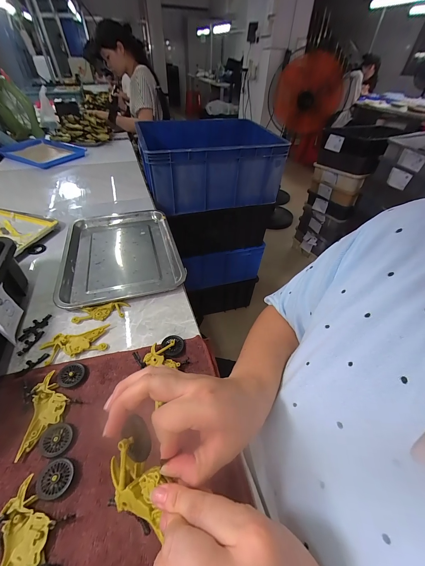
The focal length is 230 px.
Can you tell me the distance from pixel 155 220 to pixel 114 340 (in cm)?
42.6

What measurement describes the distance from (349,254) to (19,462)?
1.491 ft

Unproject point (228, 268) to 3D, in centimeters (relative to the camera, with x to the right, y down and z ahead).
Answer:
(8.8, -7.9, 124.8)

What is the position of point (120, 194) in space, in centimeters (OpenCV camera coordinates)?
(-33.5, -32.5, 85.8)

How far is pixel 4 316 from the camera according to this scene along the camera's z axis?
0.393 metres

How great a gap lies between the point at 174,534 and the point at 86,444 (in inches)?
8.80

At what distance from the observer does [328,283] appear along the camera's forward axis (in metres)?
0.262

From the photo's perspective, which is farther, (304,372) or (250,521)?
(304,372)

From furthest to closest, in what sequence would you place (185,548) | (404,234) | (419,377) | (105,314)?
(105,314), (404,234), (419,377), (185,548)

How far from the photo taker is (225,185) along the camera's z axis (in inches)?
35.89

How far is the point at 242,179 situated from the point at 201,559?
0.970m

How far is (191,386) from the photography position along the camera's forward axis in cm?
19.4

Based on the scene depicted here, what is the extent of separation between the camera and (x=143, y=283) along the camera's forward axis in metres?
0.526

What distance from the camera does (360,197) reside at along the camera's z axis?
137.0cm

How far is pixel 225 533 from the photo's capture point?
135 millimetres

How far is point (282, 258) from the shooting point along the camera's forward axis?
1.944 meters

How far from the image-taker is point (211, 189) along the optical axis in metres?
0.911

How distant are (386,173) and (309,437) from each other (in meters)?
1.453

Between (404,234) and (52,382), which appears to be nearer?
(404,234)

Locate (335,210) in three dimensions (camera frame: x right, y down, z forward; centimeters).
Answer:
(79.5, -47.0, 151.6)

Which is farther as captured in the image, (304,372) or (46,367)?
(46,367)

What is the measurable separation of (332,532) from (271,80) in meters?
1.962

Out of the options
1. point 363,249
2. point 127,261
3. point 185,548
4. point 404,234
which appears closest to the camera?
point 185,548
